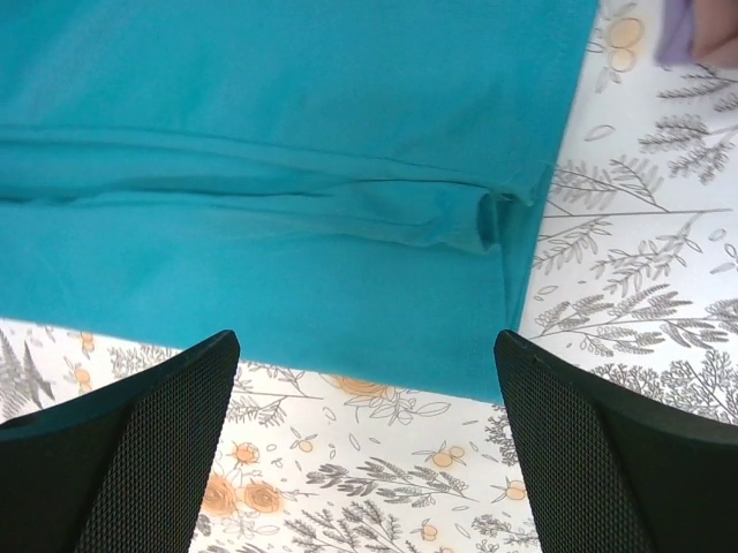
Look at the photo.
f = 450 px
> Is the floral table cover seen at 331,463 on the left or right of the gripper as seen in the photo?
left
> find the forward offset of the floral table cover seen at 331,463 from the fingertips along the gripper's axis
I need it in cm. A rough figure will do.
2 cm
